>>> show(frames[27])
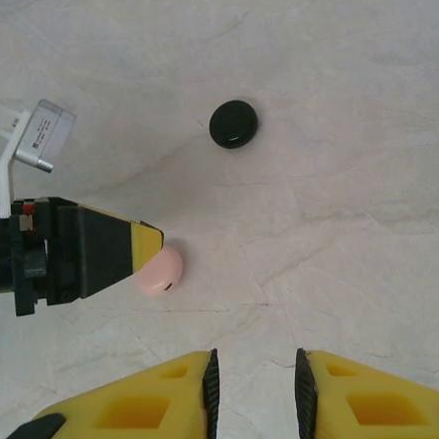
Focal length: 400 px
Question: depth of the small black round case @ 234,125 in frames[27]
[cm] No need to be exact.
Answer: The camera is 38 centimeters from the small black round case @ 234,125 in frames[27].

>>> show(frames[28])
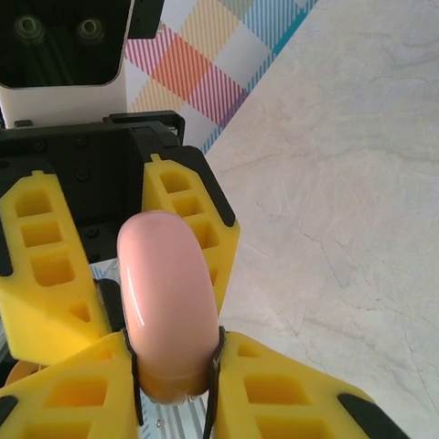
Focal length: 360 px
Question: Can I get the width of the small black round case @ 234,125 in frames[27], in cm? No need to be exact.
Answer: It's about 5 centimeters across.

